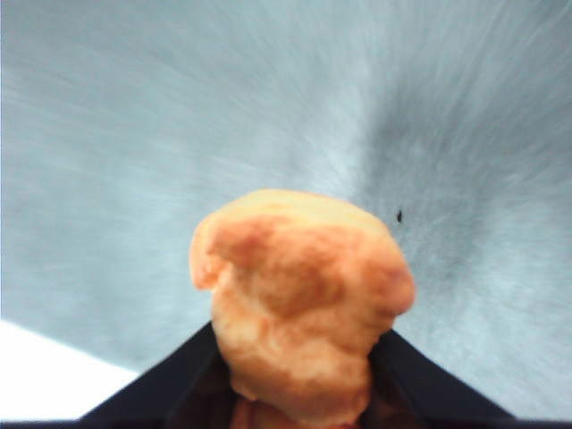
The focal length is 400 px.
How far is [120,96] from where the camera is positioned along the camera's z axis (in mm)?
218

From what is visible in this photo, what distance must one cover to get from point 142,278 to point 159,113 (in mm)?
95

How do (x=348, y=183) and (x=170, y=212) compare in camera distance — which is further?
(x=170, y=212)

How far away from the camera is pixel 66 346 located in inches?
10.23

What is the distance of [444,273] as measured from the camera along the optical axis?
18.7 centimetres

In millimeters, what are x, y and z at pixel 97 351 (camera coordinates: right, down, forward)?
(-122, 86, 253)

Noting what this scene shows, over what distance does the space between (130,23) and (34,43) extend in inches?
2.52

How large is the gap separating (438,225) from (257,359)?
0.13 metres

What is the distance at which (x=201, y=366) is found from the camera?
8.2cm

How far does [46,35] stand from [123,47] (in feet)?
0.16

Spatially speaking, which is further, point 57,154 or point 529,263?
point 57,154

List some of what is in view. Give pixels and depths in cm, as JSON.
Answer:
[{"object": "bread", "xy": [302, 313], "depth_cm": 7.9}]

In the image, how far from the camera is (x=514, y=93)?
6.60 inches

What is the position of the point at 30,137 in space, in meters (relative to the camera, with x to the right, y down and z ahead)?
(-0.155, -0.045, 0.239)

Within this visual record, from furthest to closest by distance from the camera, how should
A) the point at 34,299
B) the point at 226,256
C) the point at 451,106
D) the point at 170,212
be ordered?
the point at 34,299
the point at 170,212
the point at 451,106
the point at 226,256

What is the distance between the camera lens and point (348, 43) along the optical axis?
181 millimetres

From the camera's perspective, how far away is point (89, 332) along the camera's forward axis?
252mm

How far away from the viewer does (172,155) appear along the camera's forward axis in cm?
21.7
